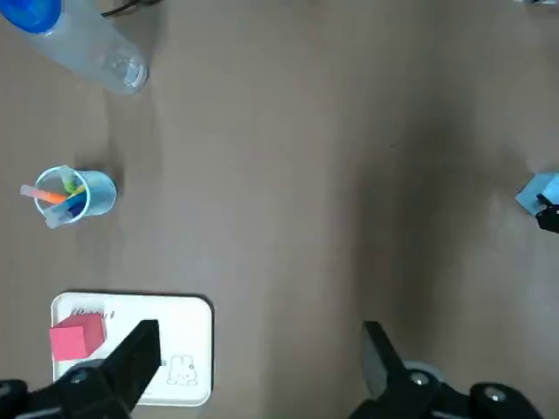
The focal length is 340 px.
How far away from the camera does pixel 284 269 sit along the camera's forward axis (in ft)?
2.124

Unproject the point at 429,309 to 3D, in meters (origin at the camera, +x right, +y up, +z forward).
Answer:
(0.289, -0.194, 0.654)

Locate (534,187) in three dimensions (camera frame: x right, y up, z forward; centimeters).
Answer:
(45.7, 3.9, 60.7)

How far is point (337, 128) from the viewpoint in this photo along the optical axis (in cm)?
62.3

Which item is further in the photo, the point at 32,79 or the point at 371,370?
the point at 32,79

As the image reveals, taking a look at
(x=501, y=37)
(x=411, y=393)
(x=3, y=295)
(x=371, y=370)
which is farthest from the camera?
(x=3, y=295)

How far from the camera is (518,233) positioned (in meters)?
0.640

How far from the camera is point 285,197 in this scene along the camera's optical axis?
635 millimetres

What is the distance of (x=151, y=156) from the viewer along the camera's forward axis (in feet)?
2.060

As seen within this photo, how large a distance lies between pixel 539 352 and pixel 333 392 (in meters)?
0.413

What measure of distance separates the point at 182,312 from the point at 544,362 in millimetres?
714

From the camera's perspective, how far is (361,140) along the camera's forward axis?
625 mm

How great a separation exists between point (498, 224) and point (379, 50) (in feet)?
1.280

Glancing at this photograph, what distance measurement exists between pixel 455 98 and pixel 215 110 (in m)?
0.433

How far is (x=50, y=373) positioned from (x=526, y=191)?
0.971 m

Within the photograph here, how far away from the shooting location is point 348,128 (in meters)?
0.623

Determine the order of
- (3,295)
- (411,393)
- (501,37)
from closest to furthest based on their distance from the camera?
(411,393)
(501,37)
(3,295)

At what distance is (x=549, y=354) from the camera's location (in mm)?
660

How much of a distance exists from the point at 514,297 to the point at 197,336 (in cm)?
61.6

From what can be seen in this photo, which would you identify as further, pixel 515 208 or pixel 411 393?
pixel 515 208

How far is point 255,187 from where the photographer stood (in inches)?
24.94

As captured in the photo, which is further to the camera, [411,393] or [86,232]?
[86,232]

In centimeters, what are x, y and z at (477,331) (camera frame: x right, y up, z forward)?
(38.5, -23.7, 65.7)
